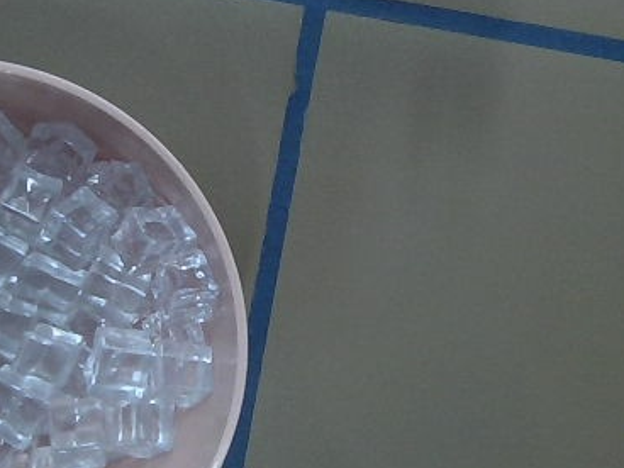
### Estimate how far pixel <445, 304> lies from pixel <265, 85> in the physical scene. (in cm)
The distance of pixel <265, 85> from pixel <445, 304> is about 13.4 centimeters.

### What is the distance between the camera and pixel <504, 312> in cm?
From the lens, pixel <504, 312> is about 38.3 centimeters away.

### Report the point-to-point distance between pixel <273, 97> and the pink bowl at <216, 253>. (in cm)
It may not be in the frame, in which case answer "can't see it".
The segment joining pixel <273, 97> and the pink bowl at <216, 253> has a length of 11.0 centimeters.

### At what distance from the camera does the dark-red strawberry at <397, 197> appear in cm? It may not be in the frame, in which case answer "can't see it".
can't see it

